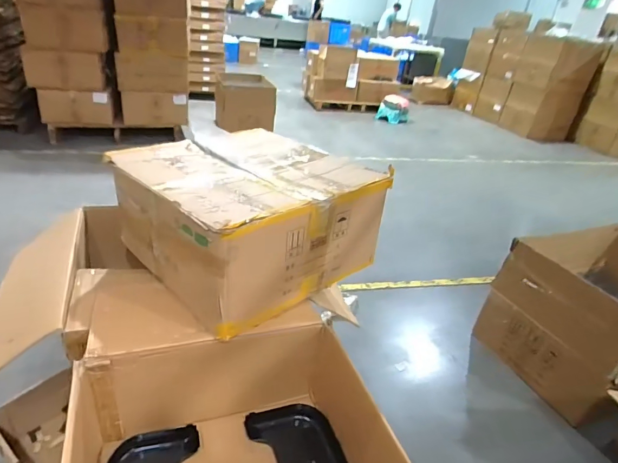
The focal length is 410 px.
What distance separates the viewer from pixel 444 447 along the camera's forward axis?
1236 mm

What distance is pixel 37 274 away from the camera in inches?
38.93

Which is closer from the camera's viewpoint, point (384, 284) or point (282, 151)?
point (282, 151)

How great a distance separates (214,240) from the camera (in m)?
0.75

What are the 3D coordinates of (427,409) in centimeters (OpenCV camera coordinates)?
(37.0, 56.0, 130.6)

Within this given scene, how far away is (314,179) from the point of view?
1.02 m

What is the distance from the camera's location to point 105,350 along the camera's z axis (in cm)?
77.9

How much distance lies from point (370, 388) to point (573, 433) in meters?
0.62

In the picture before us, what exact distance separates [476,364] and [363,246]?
2.654 feet

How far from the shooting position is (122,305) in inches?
35.77

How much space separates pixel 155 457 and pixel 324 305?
551mm

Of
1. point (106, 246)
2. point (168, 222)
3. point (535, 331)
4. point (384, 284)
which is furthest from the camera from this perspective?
point (384, 284)

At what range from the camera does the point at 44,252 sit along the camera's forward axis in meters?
1.04

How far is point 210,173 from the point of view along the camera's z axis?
1.01 meters

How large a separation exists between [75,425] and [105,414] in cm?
25.0

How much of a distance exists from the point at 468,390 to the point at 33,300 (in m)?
1.44

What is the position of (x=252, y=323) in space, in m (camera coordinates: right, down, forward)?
(-0.129, 0.209, 0.912)

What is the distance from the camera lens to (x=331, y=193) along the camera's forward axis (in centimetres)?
91.8

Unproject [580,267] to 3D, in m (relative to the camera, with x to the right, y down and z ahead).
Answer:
(1.237, 0.165, 1.946)

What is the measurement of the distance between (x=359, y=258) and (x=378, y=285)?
0.92m

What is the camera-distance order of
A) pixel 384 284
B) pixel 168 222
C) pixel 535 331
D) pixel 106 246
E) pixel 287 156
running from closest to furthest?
1. pixel 168 222
2. pixel 287 156
3. pixel 106 246
4. pixel 535 331
5. pixel 384 284

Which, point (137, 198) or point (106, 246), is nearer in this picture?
point (137, 198)

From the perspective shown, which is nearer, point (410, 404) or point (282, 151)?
point (282, 151)
